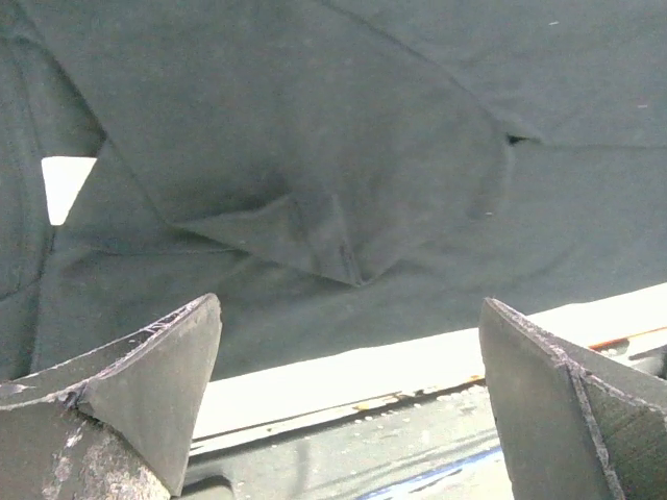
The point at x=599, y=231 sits 34.3 cm from the camera.
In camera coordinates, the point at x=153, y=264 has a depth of 22.3 cm.
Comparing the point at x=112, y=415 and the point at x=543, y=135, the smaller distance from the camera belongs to the point at x=112, y=415.
